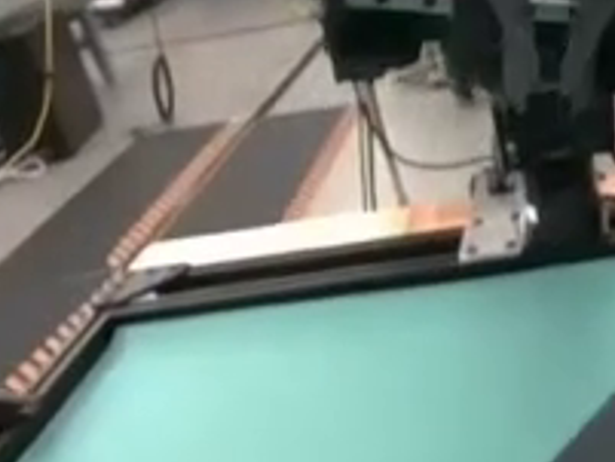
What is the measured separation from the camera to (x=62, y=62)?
14.603ft

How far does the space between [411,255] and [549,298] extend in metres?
0.15

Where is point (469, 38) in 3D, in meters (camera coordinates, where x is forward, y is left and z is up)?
(0.407, -0.067, 0.079)

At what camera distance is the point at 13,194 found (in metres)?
4.07

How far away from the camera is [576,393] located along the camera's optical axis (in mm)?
593

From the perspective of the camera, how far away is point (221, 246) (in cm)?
93.5

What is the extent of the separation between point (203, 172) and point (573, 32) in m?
3.34

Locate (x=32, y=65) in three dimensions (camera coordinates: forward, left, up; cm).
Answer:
(432.9, 103.1, 64.5)

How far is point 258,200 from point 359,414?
265.1cm

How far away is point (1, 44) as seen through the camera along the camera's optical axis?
431.8 cm

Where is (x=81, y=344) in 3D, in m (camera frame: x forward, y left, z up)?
(0.813, 0.162, -0.086)

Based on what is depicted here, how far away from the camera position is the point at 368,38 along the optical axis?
0.44m

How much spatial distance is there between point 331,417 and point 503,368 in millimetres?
114

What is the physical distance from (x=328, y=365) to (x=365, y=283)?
0.10 m

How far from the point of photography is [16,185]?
4.18 meters

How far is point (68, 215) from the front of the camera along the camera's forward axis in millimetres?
3693

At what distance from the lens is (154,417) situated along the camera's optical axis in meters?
0.71
